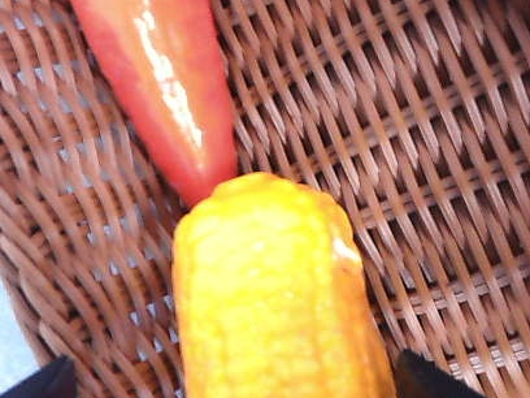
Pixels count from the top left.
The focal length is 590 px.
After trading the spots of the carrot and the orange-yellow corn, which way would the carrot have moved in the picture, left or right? right
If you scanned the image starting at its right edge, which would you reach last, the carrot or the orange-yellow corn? the carrot
